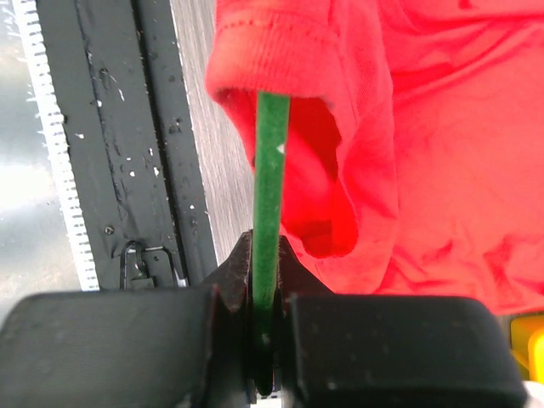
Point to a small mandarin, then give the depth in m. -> I can't see the small mandarin here.
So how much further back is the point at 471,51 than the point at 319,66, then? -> About 0.290 m.
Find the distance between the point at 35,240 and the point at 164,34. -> About 0.288 m.
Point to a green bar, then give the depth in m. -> 272,161, 0.070 m
